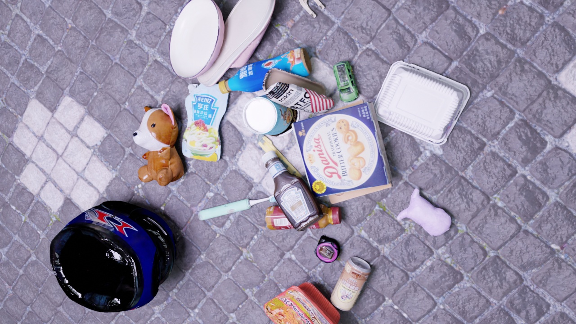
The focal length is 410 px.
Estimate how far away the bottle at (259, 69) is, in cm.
94.2
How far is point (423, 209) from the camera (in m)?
0.884
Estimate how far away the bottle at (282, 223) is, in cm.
97.4
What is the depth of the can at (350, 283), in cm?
96.8
